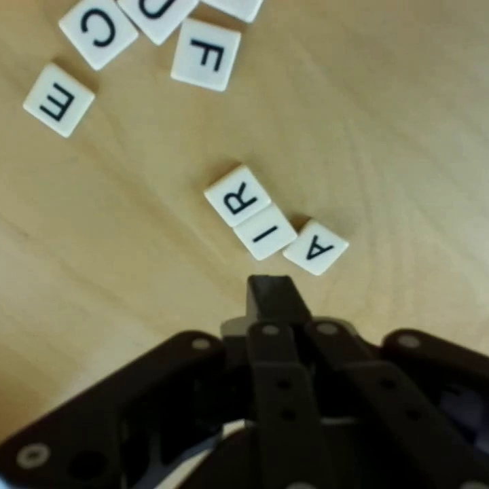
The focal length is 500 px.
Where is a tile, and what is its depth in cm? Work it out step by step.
Pixel: (58, 100)
Edge pixels: (43, 121), (73, 78)
Apparent size = √((73 - 43)² + (121 - 78)²) = 52 px
True size ≈ 1.9 cm
Distance from the camera = focal length · true size / apparent size = 500 · 1.9 / 52 = 18.3 cm
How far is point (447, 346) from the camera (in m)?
0.119
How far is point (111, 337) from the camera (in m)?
0.226
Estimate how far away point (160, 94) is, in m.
0.171
